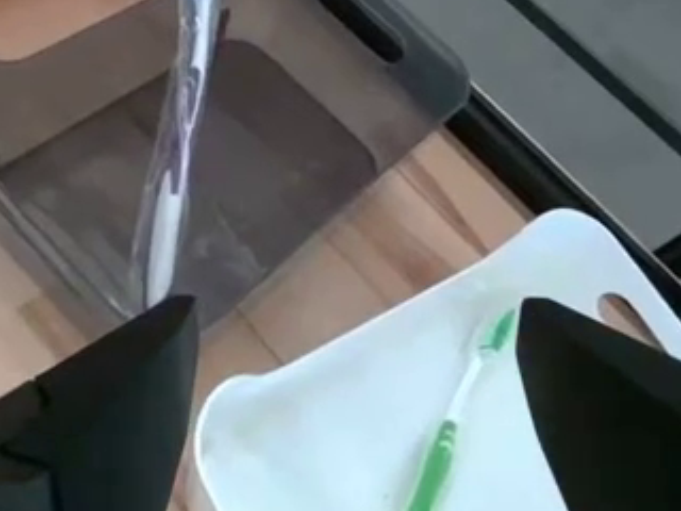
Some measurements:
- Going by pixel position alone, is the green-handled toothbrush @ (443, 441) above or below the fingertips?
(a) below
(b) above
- a
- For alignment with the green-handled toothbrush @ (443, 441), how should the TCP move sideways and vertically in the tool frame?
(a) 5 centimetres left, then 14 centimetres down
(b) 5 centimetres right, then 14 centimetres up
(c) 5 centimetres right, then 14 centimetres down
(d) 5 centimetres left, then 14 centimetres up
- c
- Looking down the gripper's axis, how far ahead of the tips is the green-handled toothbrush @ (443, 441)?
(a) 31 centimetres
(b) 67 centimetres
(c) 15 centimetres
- c
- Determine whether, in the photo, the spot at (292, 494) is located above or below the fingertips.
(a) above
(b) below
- b
